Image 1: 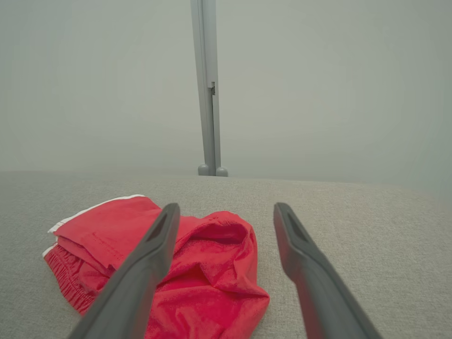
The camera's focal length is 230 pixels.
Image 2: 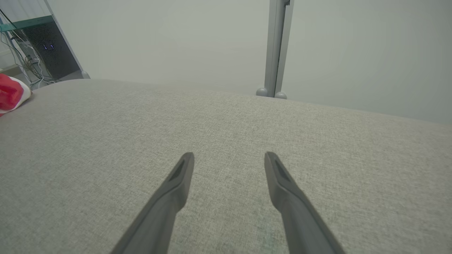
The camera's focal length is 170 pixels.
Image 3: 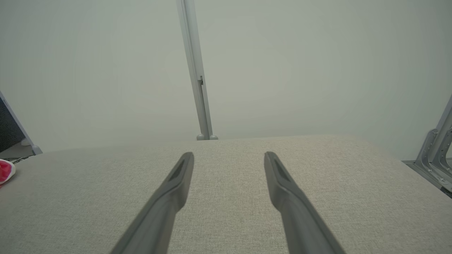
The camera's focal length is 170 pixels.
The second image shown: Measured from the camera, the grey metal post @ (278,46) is 51 cm away.
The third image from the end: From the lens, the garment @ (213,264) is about 20 cm away.
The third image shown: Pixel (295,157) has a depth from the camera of 38 cm.
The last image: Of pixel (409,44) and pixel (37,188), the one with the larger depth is pixel (409,44).
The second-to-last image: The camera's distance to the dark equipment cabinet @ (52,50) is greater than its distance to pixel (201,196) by 149 cm.
